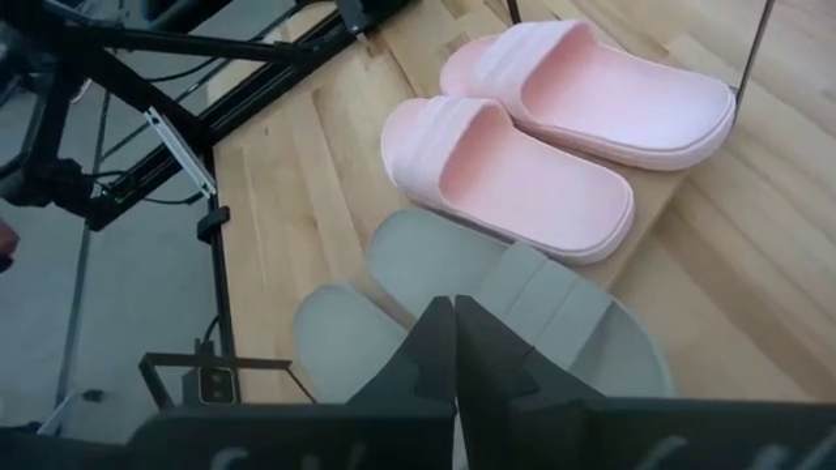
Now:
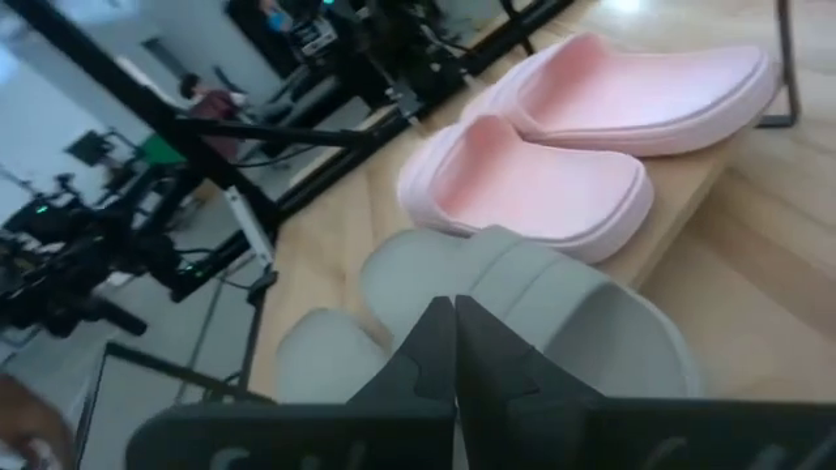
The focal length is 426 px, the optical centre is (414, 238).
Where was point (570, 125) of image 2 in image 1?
[561, 122]
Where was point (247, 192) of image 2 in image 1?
[167, 111]
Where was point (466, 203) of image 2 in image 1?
[464, 188]
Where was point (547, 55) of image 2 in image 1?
[549, 45]
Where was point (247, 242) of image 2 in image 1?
[180, 168]
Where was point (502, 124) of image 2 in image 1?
[500, 113]
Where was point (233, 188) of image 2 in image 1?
[151, 109]
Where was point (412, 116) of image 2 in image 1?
[359, 33]
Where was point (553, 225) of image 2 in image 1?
[553, 232]
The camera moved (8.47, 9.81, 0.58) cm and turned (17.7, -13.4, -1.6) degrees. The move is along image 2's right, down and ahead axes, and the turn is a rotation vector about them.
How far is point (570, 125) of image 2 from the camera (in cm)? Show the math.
In image 1: (561, 122)
Lens distortion: small
Corrected for the turn = (561, 122) rotated by (-17.7, 13.4, 1.6) degrees = (679, 257)
Parallax in y = 257 - 125 = 132 px
Pixels from centre = 257 - 238 = 19 px
Depth = (focal length × move down - pixels from centre × move ahead) / parallax = (426 × 9.81 - 19 × 0.58) / 132 = (4179.06 - 11.02) / 132 = 4168.04 / 132 = 31.6 cm
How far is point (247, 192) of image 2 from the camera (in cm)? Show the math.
In image 1: (167, 111)
Lens distortion: small
Corrected for the turn = (167, 111) rotated by (-17.7, 13.4, 1.6) degrees = (295, 247)
Parallax in y = 247 - 192 = 55 px
Pixels from centre = 247 - 238 = 9 px
Depth = (focal length × move down - pixels from centre × move ahead) / parallax = (426 × 9.81 - 9 × 0.58) / 55 = (4179.06 - 5.22) / 55 = 4173.84 / 55 = 75.9 cm
